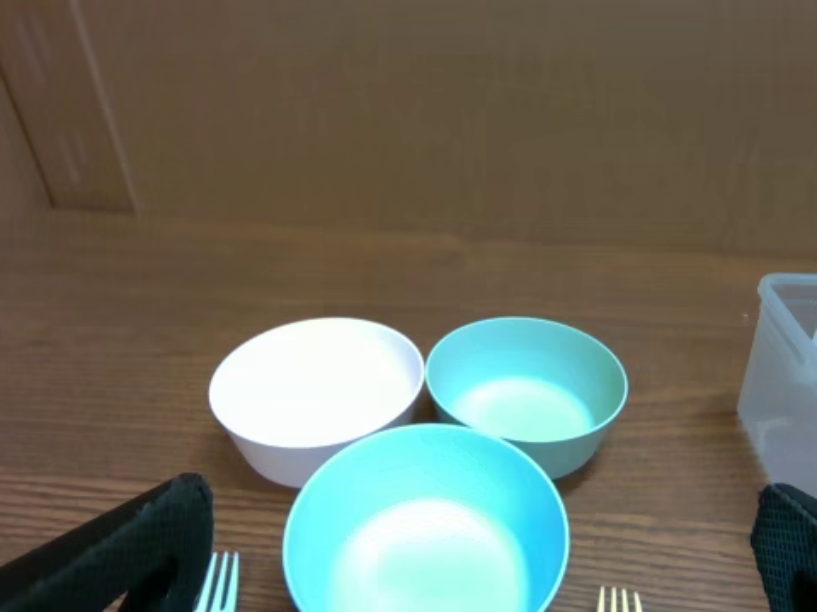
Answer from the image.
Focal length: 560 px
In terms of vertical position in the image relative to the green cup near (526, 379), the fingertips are further down.
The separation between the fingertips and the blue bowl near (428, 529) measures 0.20 m.
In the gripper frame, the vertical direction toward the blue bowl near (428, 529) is down.
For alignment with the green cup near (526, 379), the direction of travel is right.
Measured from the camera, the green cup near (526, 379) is 0.39 m away.
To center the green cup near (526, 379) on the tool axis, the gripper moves 0.03 m to the right and 0.14 m down.
